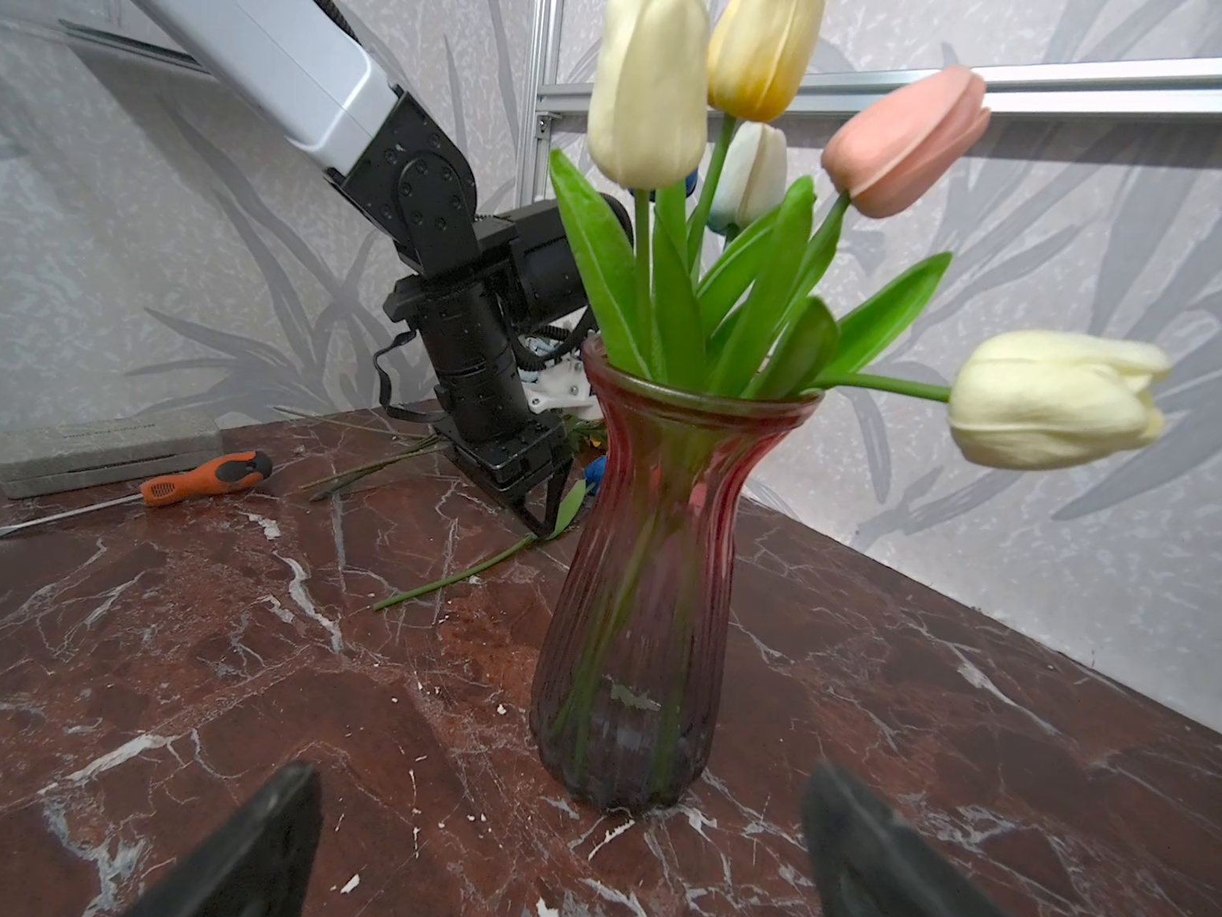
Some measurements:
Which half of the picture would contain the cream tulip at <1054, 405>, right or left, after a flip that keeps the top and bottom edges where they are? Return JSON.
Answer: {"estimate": "left"}
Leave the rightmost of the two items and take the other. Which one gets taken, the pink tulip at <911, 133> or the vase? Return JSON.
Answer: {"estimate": "the vase"}
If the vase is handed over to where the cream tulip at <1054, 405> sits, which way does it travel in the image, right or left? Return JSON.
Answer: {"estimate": "right"}
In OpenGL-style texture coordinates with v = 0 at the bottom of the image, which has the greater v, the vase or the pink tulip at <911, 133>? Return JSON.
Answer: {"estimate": "the pink tulip"}
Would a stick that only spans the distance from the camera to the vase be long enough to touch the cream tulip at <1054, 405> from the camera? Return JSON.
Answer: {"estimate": "yes"}
